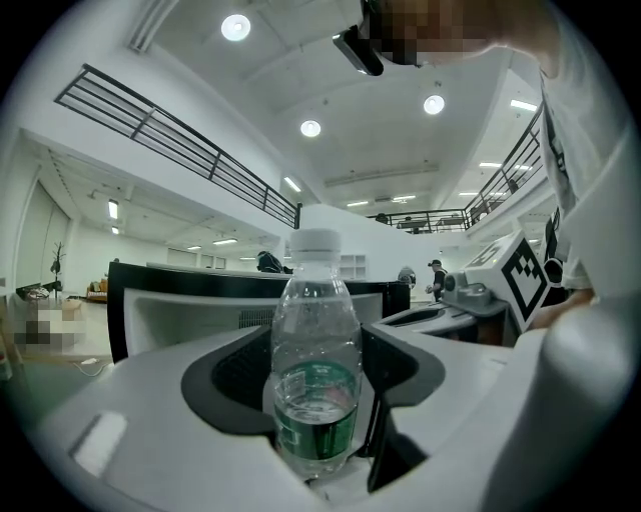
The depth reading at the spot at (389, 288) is 0.29 m.
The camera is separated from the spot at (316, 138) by 4.35 m.
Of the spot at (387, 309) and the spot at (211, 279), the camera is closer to the spot at (211, 279).
